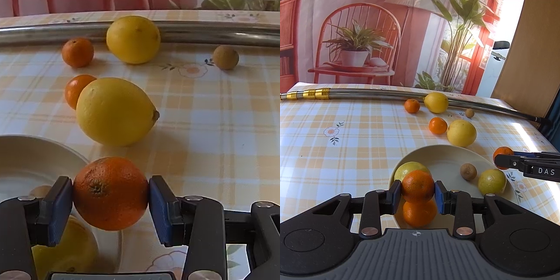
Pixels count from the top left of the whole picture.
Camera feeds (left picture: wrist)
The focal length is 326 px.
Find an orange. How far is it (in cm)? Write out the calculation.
Location: (112, 192)
Edges: (111, 157), (111, 231)
Size in the image = 231 - 157 = 74 px
Actual size ≈ 3.3 cm
Distance from the camera = focal length * actual size / size in the image = 326 * 3.3 / 74 = 14.5 cm
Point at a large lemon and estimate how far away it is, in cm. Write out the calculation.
Location: (115, 111)
Edges: (81, 91), (147, 133)
Size in the image = sqrt((147 - 81)^2 + (133 - 91)^2) = 78 px
Actual size ≈ 6.1 cm
Distance from the camera = focal length * actual size / size in the image = 326 * 6.1 / 78 = 25.5 cm
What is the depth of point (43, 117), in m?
0.318
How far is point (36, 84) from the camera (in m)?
0.369
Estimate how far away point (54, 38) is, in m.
0.432
